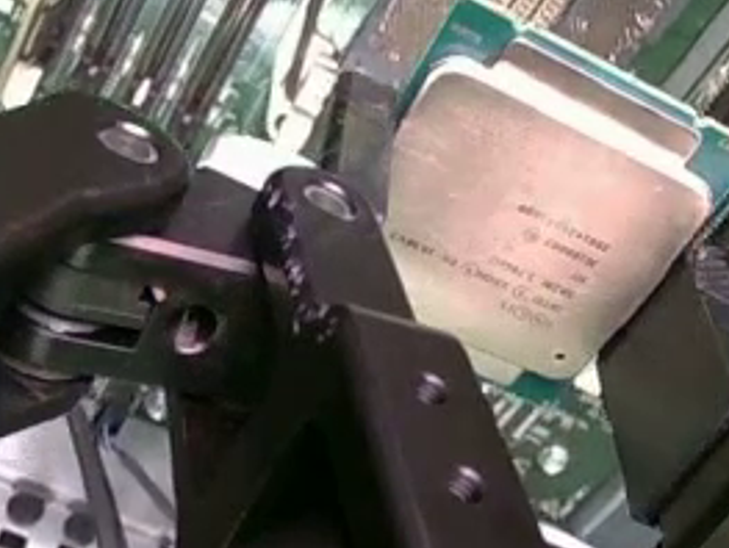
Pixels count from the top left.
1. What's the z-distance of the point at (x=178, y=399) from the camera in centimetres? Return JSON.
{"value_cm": 11.3}
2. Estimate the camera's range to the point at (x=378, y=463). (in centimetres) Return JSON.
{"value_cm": 7.7}
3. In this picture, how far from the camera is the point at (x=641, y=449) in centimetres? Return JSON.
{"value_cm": 14.0}
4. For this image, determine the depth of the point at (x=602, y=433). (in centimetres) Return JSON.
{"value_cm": 27.7}
